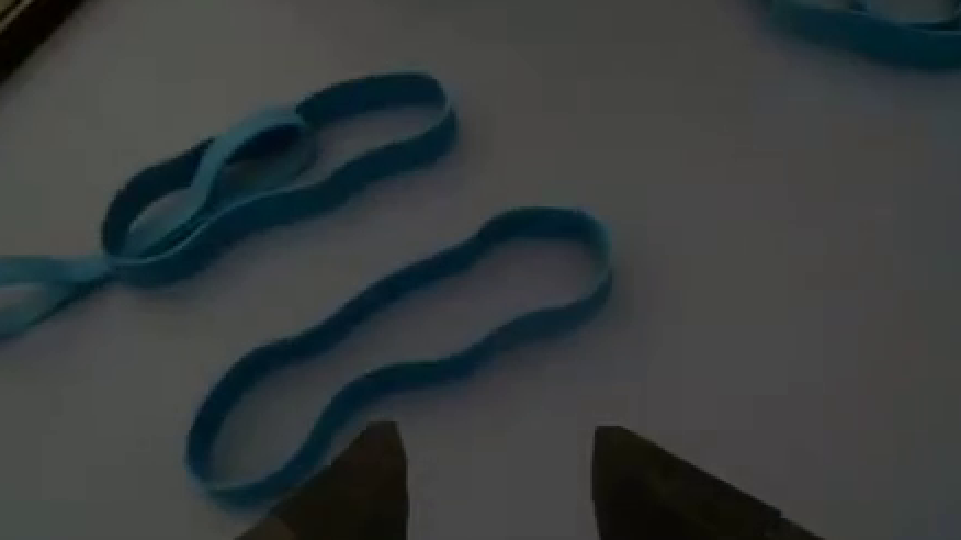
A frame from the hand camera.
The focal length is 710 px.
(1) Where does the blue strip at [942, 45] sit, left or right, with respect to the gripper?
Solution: right
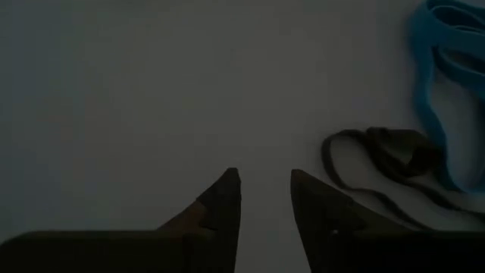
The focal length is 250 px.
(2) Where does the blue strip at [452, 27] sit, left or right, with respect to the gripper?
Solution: right
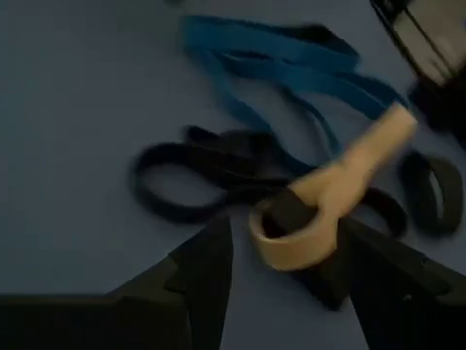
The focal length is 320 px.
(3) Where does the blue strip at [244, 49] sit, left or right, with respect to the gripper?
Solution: left
